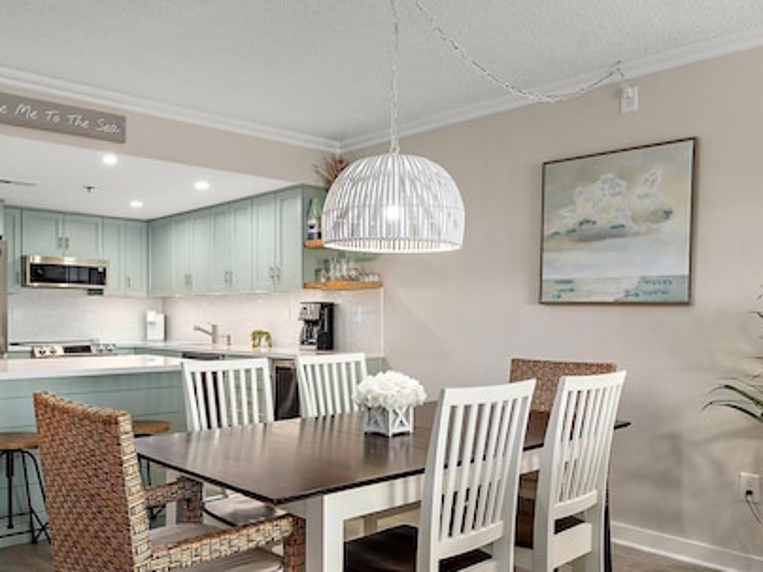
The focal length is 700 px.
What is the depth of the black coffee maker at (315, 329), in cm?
537.1
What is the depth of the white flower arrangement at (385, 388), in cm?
250.8
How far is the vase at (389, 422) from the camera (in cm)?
253.9
